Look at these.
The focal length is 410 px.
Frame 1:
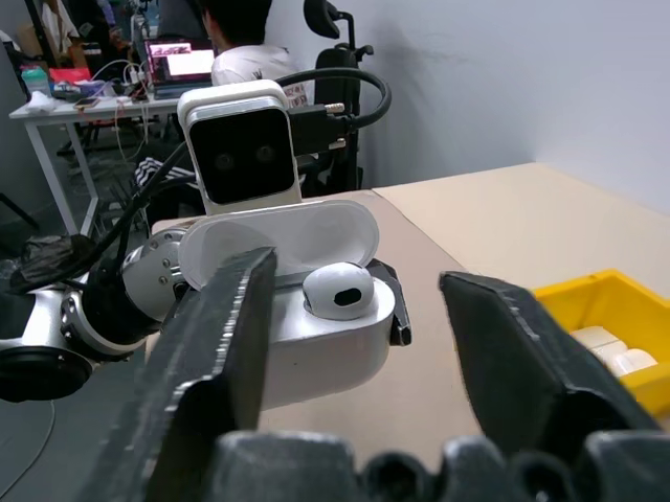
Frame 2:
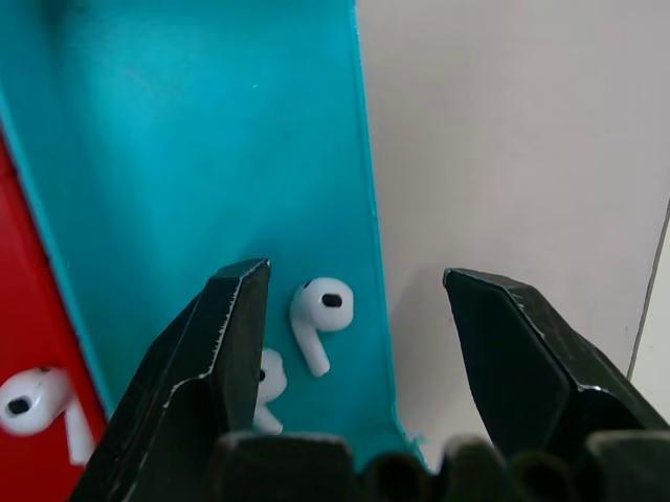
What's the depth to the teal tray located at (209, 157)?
3.9 in.
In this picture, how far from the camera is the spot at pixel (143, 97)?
3.7 in.
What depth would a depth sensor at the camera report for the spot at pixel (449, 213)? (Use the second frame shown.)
4.9 in.
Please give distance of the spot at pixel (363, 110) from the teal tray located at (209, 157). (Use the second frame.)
1.6 in.
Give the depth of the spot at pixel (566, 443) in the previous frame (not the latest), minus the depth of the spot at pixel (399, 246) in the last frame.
-2.1 in.
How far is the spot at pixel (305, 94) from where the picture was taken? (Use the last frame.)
4.0 in.
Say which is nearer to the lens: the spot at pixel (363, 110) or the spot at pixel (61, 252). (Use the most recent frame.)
The spot at pixel (61, 252).
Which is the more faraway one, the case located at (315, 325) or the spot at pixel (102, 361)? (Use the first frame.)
The spot at pixel (102, 361).
